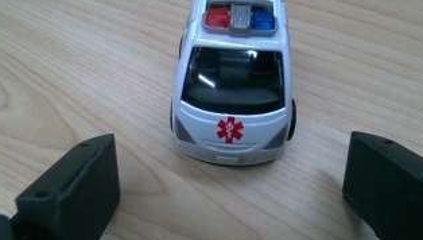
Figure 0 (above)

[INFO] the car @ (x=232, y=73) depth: 3.6 in
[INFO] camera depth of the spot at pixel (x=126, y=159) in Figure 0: 4.3 in
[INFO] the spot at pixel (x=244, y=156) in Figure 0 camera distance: 3.9 in
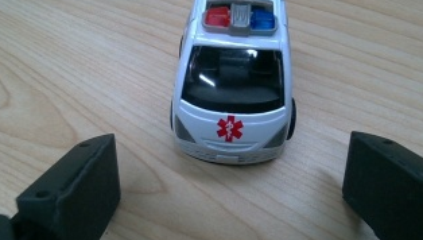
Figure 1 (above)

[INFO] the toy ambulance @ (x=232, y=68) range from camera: 3.6 in
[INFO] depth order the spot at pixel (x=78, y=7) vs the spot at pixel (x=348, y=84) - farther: the spot at pixel (x=78, y=7)
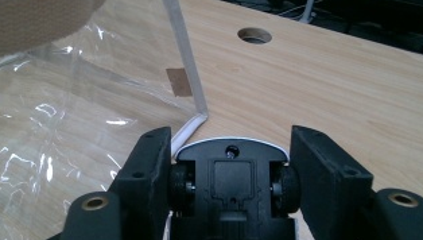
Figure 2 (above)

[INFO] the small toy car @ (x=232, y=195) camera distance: 3.5 in
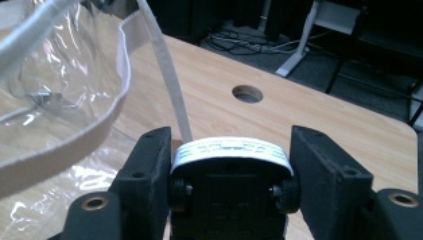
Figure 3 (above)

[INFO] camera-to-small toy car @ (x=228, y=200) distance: 3.6 in
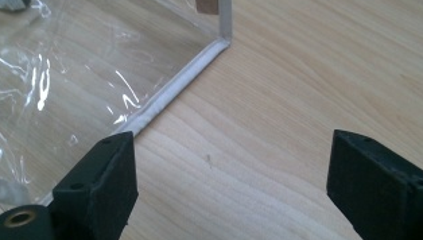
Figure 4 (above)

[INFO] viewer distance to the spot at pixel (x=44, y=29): 8.9 in
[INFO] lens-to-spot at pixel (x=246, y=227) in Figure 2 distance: 3.3 in
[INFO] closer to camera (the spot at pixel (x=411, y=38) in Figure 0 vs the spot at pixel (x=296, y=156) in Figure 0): the spot at pixel (x=296, y=156) in Figure 0
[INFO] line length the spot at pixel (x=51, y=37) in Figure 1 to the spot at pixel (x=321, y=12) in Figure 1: 5.3 in
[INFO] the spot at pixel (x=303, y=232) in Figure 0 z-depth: 3.8 in
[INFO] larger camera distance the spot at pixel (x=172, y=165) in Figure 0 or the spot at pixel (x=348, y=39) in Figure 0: the spot at pixel (x=348, y=39) in Figure 0
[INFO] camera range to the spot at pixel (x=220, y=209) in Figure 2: 3.4 in
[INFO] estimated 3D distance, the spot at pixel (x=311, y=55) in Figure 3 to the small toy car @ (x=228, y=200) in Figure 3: 82.5 in
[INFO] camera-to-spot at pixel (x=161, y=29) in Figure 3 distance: 70.1 in
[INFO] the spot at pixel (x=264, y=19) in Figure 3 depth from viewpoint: 87.0 in
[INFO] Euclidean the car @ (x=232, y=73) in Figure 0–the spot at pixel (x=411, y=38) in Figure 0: 4.1 in
